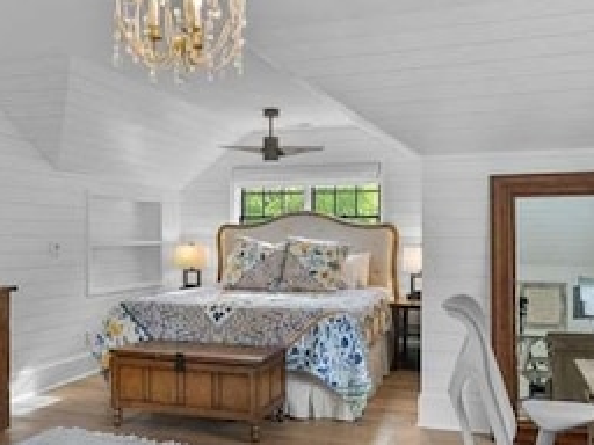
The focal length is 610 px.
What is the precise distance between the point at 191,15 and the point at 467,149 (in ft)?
7.52

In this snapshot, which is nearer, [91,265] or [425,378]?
[425,378]

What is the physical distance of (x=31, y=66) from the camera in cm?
392

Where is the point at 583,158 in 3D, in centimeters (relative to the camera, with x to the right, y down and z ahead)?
(168, -36, 358)

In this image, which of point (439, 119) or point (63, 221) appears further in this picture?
point (63, 221)

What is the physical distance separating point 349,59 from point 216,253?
11.9ft

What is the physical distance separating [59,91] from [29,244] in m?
1.25

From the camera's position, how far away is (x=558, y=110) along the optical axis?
326 cm

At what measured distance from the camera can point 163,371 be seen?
12.5ft

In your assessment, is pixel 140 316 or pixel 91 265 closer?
pixel 140 316

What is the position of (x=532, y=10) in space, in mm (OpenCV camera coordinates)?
(1057, -942, 2786)

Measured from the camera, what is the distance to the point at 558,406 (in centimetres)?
183

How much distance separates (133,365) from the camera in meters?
3.87

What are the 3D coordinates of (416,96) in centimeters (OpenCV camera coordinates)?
(66, -68, 340)

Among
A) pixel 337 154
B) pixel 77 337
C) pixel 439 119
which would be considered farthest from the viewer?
pixel 337 154

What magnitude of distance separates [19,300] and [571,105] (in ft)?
12.8

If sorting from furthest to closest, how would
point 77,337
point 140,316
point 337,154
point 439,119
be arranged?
point 337,154 → point 77,337 → point 140,316 → point 439,119

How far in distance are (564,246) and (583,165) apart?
48cm

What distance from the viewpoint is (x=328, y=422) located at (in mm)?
3889

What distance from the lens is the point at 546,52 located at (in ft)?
9.67

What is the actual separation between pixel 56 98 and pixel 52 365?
2091 millimetres

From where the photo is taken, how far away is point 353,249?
5926mm

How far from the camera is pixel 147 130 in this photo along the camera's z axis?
5133mm
